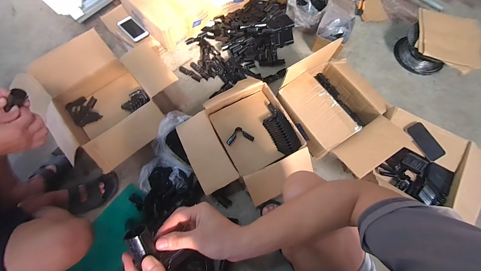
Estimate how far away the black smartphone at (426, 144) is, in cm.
78.7
